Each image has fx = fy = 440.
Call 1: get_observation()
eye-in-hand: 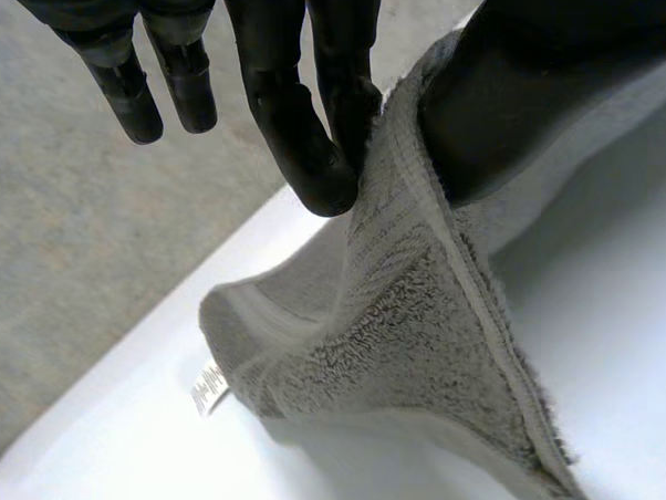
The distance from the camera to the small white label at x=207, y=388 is 379 millimeters.
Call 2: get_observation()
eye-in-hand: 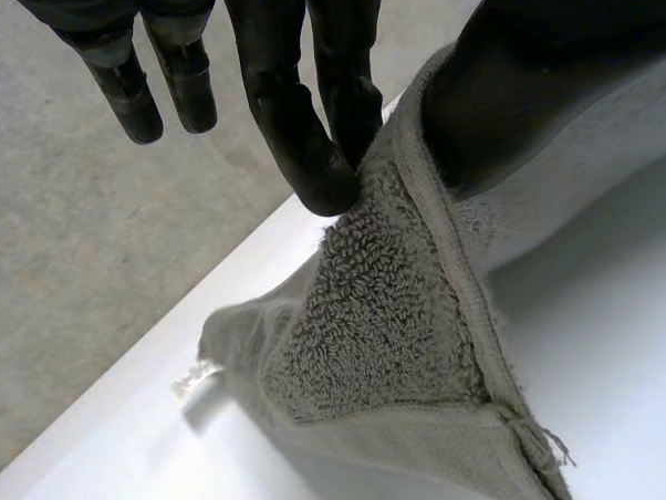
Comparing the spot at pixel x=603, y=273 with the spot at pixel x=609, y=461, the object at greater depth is the spot at pixel x=603, y=273.
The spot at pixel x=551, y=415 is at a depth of 197 millimeters.
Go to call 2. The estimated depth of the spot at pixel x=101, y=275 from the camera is 612 millimeters.
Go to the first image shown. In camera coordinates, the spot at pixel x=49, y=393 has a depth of 610 millimeters.
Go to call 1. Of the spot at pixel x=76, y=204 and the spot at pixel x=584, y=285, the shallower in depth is the spot at pixel x=584, y=285.
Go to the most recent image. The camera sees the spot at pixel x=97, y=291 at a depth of 610 millimeters.
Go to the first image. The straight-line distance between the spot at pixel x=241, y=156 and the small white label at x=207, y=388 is 439 millimeters.
